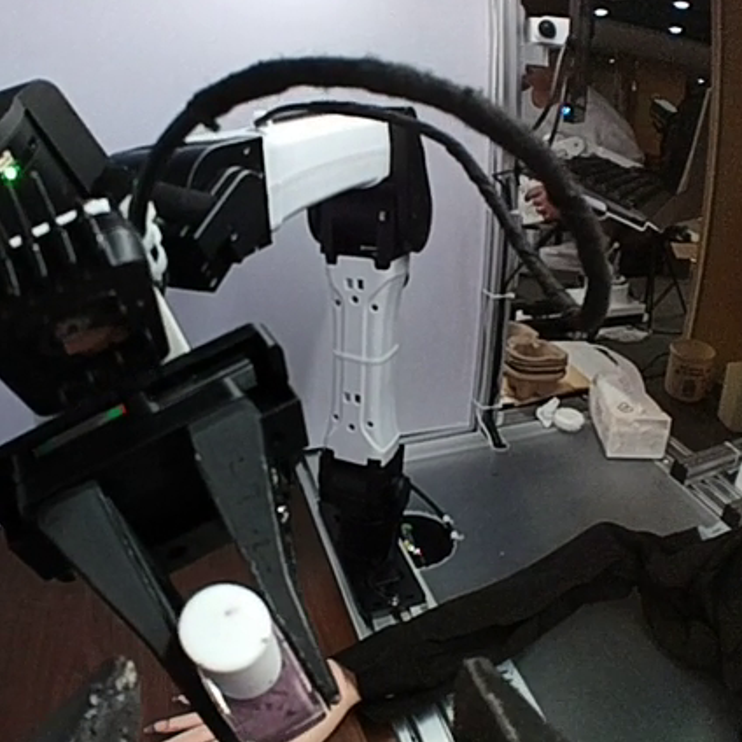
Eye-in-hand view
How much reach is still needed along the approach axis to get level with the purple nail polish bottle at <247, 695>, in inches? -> Approximately 0.4 in
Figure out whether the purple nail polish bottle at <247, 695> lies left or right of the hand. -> Left
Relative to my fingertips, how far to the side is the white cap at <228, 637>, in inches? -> 0.5 in to the left
